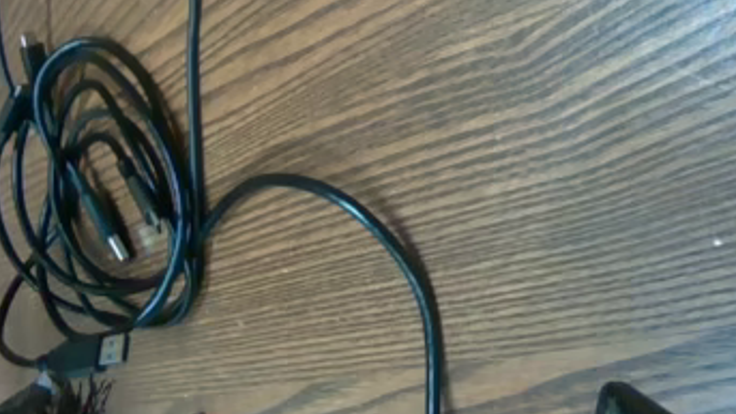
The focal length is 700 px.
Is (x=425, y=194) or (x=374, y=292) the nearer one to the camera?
(x=425, y=194)

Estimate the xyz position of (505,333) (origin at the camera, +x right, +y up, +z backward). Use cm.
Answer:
(4.2, -3.9, -21.9)

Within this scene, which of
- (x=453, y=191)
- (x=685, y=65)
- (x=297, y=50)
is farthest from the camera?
(x=297, y=50)

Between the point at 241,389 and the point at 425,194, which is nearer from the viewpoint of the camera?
the point at 425,194

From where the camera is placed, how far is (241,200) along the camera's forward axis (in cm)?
28.1

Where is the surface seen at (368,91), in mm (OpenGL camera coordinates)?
(0, 38, -228)

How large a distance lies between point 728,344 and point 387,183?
109 mm

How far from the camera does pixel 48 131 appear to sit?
0.340 meters

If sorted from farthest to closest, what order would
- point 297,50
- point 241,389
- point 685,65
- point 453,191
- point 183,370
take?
point 183,370 → point 241,389 → point 297,50 → point 453,191 → point 685,65

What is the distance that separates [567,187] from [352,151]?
0.076m

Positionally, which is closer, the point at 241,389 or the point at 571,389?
the point at 571,389

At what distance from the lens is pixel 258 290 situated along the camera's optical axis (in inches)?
11.36

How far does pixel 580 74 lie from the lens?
0.183 metres

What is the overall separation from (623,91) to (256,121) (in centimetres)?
13.8

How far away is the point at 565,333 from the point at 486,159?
0.181 ft

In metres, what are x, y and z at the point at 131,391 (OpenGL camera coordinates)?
(-0.127, -0.099, -0.379)

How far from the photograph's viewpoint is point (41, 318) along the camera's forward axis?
0.428 meters

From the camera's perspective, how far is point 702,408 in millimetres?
187

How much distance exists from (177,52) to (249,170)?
2.36 inches

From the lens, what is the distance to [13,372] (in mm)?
478

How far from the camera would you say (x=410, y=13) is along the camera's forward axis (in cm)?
21.0

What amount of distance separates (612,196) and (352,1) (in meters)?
0.101

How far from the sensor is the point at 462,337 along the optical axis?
0.755 feet
